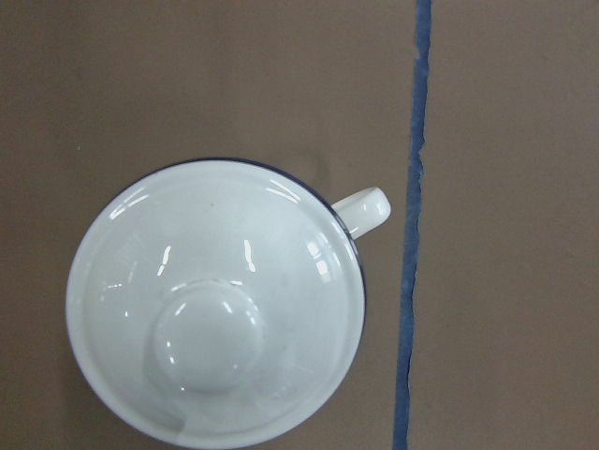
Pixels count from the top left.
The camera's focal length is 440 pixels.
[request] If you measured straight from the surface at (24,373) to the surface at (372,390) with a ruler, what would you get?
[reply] about 20.9cm
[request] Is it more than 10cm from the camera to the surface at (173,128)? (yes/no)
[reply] yes
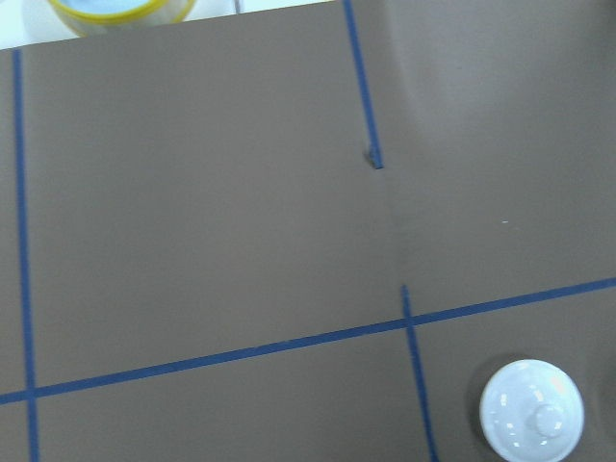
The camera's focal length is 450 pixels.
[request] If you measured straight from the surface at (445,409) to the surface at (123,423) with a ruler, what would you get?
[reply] about 32.9cm
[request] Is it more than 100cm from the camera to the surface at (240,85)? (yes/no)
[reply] no
